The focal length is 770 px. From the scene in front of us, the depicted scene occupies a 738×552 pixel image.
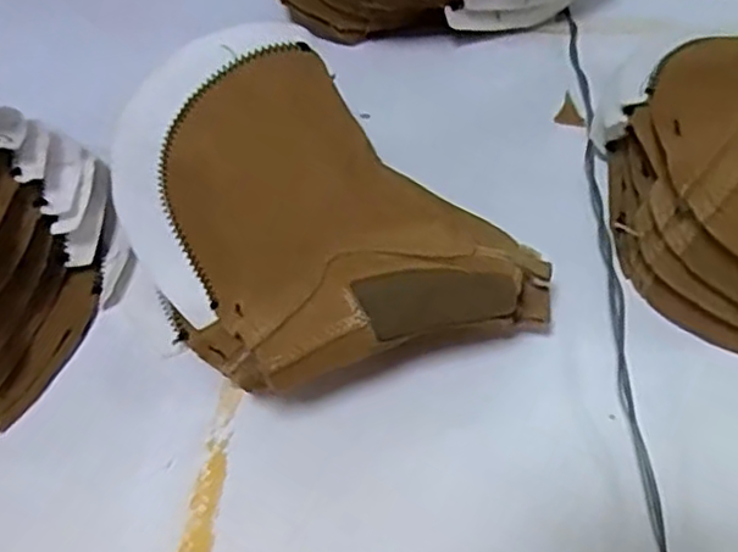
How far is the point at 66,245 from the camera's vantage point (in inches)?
18.08

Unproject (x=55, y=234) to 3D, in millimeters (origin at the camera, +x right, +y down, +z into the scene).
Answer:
(-185, -25, 449)

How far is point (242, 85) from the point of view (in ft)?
1.44

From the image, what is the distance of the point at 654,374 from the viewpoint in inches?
16.11

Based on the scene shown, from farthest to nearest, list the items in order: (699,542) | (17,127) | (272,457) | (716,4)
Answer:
1. (716,4)
2. (17,127)
3. (272,457)
4. (699,542)

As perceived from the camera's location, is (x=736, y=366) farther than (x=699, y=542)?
Yes

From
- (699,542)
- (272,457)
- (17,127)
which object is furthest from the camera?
(17,127)

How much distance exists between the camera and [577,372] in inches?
16.72

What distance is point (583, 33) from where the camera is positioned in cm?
60.0

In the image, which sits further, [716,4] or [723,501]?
[716,4]

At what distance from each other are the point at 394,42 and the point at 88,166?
26.5 cm

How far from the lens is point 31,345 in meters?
0.44

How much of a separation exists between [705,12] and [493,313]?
376 mm

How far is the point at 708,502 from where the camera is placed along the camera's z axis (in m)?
0.37

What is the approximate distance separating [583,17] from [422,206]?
0.28 m

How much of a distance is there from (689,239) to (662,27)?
0.28 metres

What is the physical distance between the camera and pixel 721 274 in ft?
1.26

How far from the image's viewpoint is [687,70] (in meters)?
0.45

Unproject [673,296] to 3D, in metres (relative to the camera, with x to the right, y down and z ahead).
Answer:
(0.167, 0.012, 0.427)

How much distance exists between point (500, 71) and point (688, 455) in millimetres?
347

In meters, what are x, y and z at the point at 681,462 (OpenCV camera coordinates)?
(0.155, 0.093, 0.384)

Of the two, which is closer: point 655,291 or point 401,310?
point 401,310

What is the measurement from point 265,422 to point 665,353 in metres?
0.22
